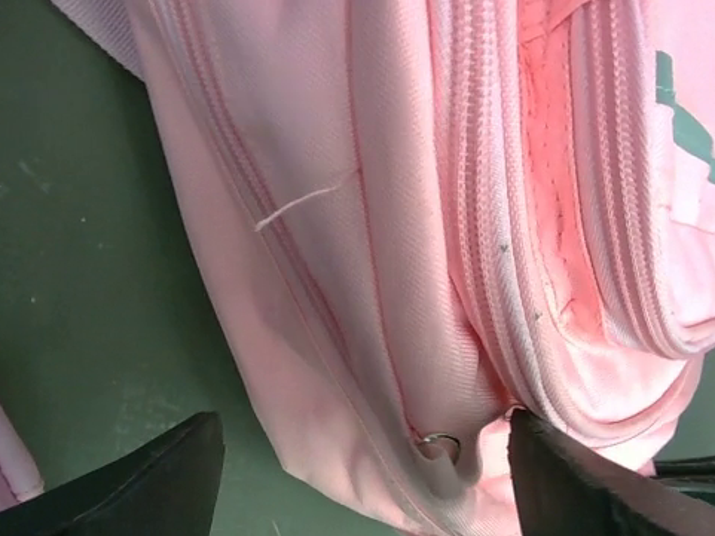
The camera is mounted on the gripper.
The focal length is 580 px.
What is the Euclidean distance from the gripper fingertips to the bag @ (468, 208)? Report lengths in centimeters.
The gap is 6.3 cm.
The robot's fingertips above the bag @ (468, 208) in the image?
No.
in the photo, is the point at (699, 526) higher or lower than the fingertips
In the photo, the point at (699, 526) appears lower than the fingertips.
